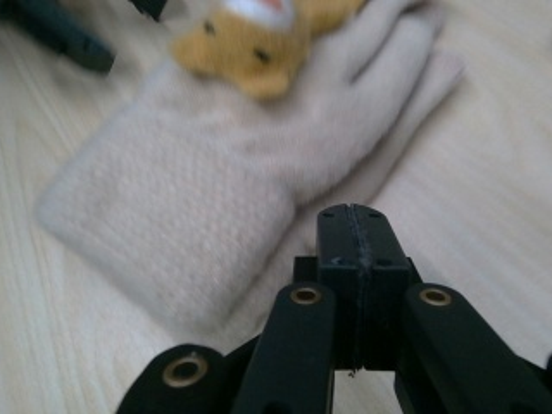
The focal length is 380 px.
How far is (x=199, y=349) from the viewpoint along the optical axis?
62 mm

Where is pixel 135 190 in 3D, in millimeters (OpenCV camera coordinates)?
(-50, -6, 139)

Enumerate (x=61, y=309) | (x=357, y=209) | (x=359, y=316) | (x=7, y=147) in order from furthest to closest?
(x=7, y=147)
(x=61, y=309)
(x=357, y=209)
(x=359, y=316)

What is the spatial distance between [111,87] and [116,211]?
99mm

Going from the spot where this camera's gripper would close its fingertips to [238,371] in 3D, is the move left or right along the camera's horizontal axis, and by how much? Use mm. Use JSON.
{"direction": "left", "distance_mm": 25}

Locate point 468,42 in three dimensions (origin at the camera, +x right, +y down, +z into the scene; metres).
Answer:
(0.095, -0.081, 0.175)

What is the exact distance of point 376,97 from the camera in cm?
15.3

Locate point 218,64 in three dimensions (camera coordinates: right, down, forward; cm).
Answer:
(-2.2, -5.6, 15.1)

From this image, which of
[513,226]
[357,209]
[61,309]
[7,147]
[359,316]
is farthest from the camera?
[7,147]

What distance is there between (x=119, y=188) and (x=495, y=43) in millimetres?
181

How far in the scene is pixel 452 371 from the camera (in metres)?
0.05

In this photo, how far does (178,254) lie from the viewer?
5.06 inches

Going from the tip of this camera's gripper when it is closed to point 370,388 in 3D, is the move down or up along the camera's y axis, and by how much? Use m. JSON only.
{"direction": "down", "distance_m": 0.050}

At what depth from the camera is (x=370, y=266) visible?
7.4 cm

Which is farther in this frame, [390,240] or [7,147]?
[7,147]

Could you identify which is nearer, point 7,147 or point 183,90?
point 183,90

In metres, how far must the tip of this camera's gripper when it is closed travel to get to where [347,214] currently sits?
0.01

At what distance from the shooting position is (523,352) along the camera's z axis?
11.3 centimetres

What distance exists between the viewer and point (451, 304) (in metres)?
0.07

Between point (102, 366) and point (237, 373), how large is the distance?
100mm

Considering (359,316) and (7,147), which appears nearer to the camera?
(359,316)

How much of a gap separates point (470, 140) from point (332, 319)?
4.85 inches

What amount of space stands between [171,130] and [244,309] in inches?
2.93

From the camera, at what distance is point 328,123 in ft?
0.49

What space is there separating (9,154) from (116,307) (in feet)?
0.35

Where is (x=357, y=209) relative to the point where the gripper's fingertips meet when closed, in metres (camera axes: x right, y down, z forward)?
(0.005, -0.006, -0.005)

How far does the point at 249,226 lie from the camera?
130 millimetres
